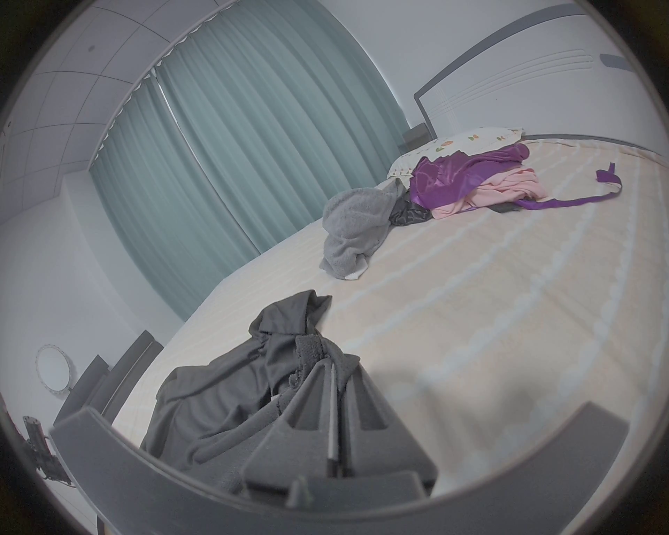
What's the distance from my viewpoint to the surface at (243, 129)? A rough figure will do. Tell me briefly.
About 1.13 m.

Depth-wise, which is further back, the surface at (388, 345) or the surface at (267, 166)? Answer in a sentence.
The farther one is the surface at (267, 166).

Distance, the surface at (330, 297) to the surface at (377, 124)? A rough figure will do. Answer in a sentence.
I'd say 1.59 m.

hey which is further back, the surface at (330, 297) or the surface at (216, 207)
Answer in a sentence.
I'd go with the surface at (216, 207).

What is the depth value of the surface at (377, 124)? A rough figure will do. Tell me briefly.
Estimated at 1.23 m.

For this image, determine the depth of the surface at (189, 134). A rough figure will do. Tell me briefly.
1.08 m from the camera.

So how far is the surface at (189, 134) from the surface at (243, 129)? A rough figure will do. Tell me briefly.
Looks like 0.54 m.

